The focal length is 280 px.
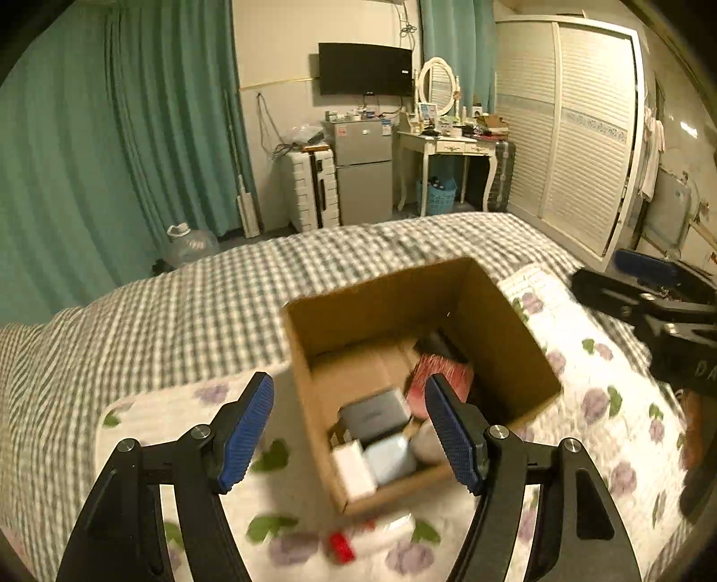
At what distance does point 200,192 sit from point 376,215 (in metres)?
1.37

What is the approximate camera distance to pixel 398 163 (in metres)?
1.99

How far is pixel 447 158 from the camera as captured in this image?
2030mm

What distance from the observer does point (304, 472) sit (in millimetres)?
245

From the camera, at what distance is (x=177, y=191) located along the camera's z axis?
1.69 meters

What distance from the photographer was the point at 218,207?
1.90 m

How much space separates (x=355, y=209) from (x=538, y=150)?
5.627ft

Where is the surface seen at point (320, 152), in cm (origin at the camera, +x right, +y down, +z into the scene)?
(-17.1, -93.7, 149.3)

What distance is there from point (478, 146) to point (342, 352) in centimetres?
215.9

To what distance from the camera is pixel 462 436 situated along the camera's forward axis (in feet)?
0.25

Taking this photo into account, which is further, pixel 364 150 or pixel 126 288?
pixel 364 150

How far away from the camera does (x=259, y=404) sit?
0.328ft

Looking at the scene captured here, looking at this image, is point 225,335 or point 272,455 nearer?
point 272,455

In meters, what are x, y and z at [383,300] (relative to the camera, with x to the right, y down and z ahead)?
(0.038, -0.007, 0.297)

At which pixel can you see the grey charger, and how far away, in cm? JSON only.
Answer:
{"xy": [374, 414], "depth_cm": 25.4}

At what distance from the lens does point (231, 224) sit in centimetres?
202.9

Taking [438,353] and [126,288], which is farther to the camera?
[126,288]

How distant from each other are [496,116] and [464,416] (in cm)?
260.5
